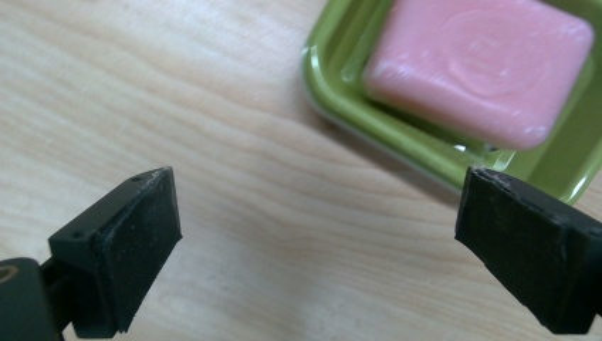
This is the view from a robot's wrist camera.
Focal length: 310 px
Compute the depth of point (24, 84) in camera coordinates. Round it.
15 centimetres.

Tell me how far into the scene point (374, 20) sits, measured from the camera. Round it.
14 centimetres.

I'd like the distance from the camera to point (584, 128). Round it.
13 centimetres.

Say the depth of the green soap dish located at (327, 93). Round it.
11 centimetres.

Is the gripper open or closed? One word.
Open

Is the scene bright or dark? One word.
Bright

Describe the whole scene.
A pink bar of soap sits in a green dish at the upper right, on a light wood-grain surface. Two black gripper fingers reach in from the left and right edges, with nothing held between them.

